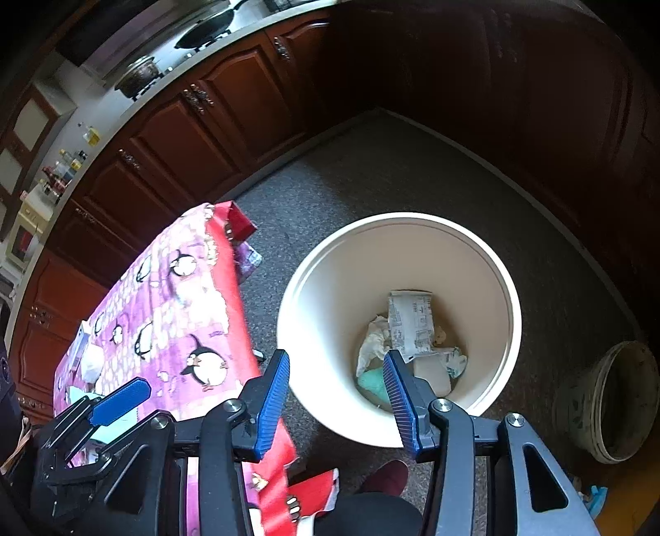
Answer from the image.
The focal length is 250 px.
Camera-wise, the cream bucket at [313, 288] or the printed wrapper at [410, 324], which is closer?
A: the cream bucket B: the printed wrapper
A
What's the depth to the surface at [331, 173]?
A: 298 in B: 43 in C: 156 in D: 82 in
B
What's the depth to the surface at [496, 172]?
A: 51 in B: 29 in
B
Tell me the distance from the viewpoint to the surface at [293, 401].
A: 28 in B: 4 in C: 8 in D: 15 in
A
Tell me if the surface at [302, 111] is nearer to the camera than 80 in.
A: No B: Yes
B
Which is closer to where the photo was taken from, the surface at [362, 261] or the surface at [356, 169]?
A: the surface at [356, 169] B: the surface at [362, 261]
B
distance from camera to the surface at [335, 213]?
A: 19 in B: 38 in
B
